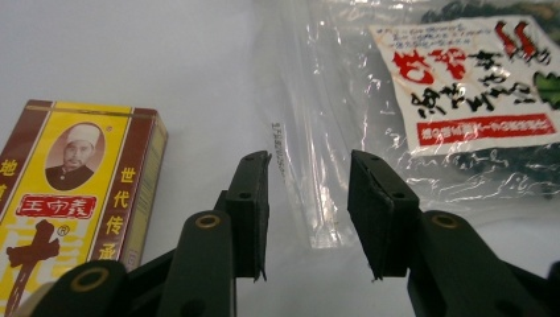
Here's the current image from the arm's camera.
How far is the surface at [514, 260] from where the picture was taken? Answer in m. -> 0.151 metres.
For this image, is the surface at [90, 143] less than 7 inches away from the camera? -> Yep.
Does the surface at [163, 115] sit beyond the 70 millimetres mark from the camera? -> Yep.
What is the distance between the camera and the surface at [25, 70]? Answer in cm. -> 16.7 centimetres.
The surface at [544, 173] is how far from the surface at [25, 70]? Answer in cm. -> 30.2 centimetres.
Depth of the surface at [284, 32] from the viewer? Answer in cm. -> 20.3 centimetres.
